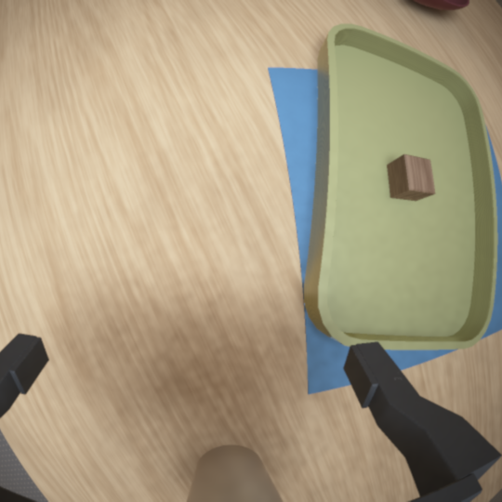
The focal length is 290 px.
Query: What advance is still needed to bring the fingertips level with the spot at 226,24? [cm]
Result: 19.0 cm
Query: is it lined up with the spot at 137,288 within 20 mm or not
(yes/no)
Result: no
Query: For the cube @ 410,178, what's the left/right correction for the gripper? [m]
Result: 0.141 m right
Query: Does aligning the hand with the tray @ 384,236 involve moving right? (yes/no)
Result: yes
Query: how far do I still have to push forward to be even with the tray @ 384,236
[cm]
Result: 11.2 cm
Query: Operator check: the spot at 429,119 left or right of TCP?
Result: right
